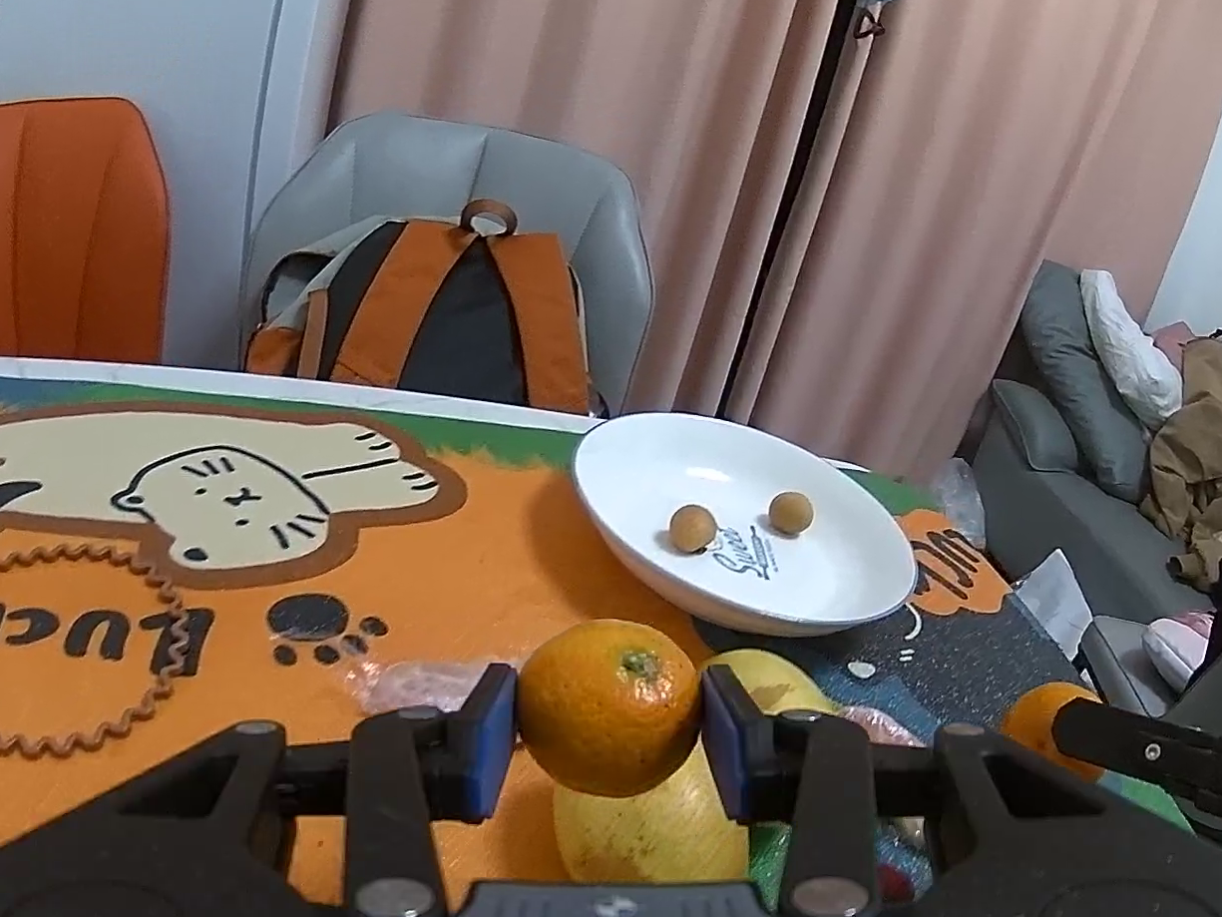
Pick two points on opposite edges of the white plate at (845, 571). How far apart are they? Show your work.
Actual size ≈ 19.5 cm
Edges: (573, 461), (908, 594)
Size in pixels = √((908 − 573)² + (594 − 461)²) = 360 px
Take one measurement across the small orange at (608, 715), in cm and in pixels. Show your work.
Actual size ≈ 3.3 cm
Edges: (608, 620), (608, 796)
Size in pixels = 796 − 620 = 176 px
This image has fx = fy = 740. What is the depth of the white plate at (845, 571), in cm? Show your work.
Distance = focal length × actual size ÷ size in pixels = 740 × 19.5 ÷ 360 = 40.1 cm
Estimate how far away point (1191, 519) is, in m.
1.54
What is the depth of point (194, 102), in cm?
79.1
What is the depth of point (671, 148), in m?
1.42
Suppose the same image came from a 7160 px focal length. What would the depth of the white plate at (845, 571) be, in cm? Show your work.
Distance = focal length × actual size ÷ size in pixels = 7160 × 19.5 ÷ 360 = 387.8 cm
